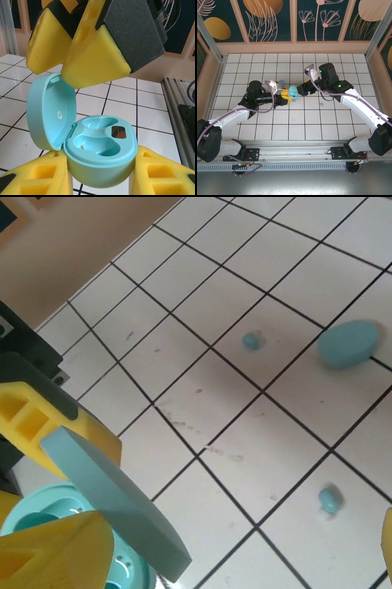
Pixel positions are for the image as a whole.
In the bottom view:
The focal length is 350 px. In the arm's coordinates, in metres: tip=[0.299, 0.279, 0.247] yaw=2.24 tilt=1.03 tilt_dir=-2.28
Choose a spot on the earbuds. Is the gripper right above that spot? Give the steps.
Earbuds: at (329, 498)
Spot straight below the gripper: (338, 581)
Gap right in the picture: about 0.004 m
Gap up in the picture: about 0.063 m
Picture right, in the arm's axes = (cos(yaw), sin(yaw)) = (cos(2.24), sin(2.24)) = (-0.620, 0.784)
Picture up, in the arm's axes = (-sin(yaw), cos(yaw)) = (-0.784, -0.620)
Move = gap right * picture right + gap up * picture up = 0.004 * (-0.620, 0.784) + 0.063 * (-0.784, -0.620) = (-0.052, -0.036) m
Goal = tip + move = (0.299, 0.279) + (-0.052, -0.036) = (0.247, 0.243) m
Distance to move = sqrt((-0.052)^2 + (-0.036)^2) = 0.063 m
Lined up (within 0.02 m)? 0.063 >= 0.02, so no
